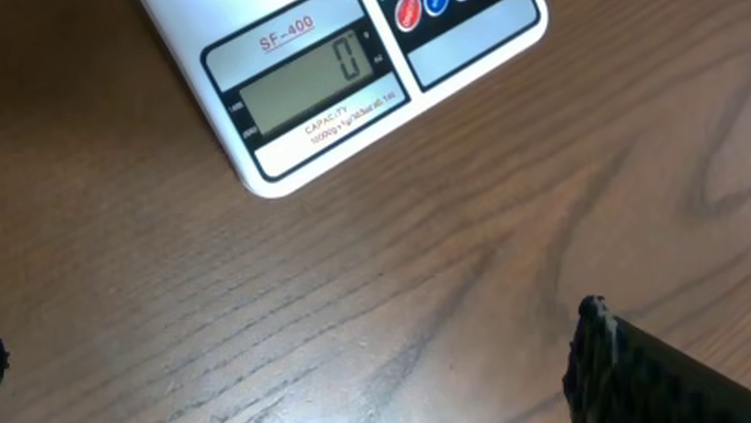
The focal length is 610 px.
Operator: gripper to the display: go left or go right?
Robot: right
Operator: Tell me the horizontal and vertical moves to align the end effector with the small white digital scale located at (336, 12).
Robot: right 18 mm; up 11 mm
Operator: What's the remaining forward stroke to the small white digital scale?
Robot: ~159 mm
Operator: How far must the jaws travel forward to reach the level of the display?
Robot: ~147 mm
